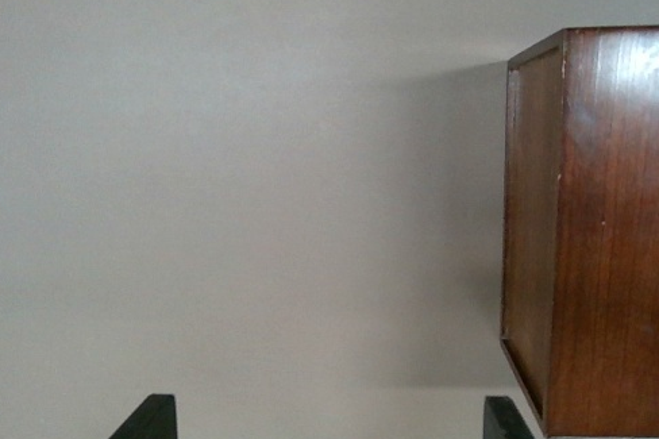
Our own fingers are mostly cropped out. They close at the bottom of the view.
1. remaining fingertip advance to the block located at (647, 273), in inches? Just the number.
10.3
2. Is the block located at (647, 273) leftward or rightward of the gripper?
right
